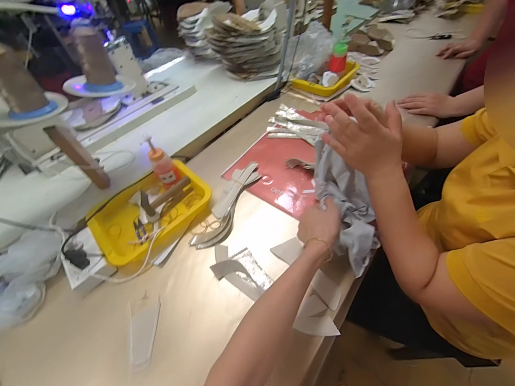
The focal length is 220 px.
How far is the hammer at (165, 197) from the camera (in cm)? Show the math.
Opposite edges: (139, 199), (190, 182)
Physical size across the view ≈ 12.9 cm
Apparent size = sqrt((190 - 139)^2 + (199 - 182)^2) = 54 px
Depth = focal length * physical size / apparent size = 220 * 12.9 / 54 = 52.6 cm
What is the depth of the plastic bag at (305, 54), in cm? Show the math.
Opposite edges: (283, 77), (334, 38)
Physical size across the view ≈ 24.3 cm
Apparent size = sqrt((334 - 283)^2 + (77 - 38)^2) = 64 px
Depth = focal length * physical size / apparent size = 220 * 24.3 / 64 = 83.5 cm
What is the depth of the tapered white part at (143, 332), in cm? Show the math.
Opposite edges: (145, 293), (144, 366)
Physical size across the view ≈ 13.2 cm
Apparent size = sqrt((145 - 144)^2 + (366 - 293)^2) = 73 px
Depth = focal length * physical size / apparent size = 220 * 13.2 / 73 = 39.8 cm
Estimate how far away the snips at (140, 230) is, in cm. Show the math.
Opposite edges: (136, 218), (143, 238)
Physical size across the view ≈ 4.9 cm
Apparent size = sqrt((143 - 136)^2 + (238 - 218)^2) = 21 px
Depth = focal length * physical size / apparent size = 220 * 4.9 / 21 = 51.3 cm
